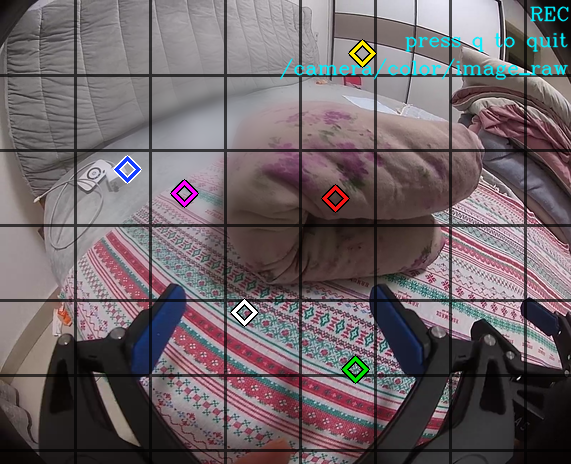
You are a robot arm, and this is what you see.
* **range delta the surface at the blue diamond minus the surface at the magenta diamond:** 6.5 centimetres
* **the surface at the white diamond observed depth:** 23.4 centimetres
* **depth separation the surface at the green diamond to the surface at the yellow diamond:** 130.7 centimetres
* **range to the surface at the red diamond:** 16.9 centimetres
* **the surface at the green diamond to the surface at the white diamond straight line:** 13.8 centimetres
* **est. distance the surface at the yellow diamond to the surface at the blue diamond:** 217.6 centimetres
